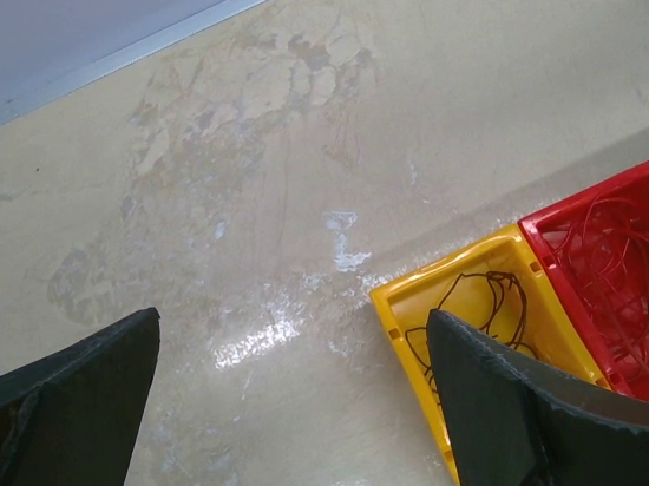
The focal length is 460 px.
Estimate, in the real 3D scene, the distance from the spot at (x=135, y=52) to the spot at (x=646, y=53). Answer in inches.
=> 19.8
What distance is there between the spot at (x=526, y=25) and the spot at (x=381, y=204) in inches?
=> 9.0
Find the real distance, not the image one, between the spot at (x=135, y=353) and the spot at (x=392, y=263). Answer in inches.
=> 12.3
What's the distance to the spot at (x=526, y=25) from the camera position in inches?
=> 17.6
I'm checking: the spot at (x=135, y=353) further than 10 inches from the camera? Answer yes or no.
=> No
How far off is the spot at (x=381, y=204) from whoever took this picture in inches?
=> 16.7
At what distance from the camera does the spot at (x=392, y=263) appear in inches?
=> 16.3
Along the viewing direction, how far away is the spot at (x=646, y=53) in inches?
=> 17.0
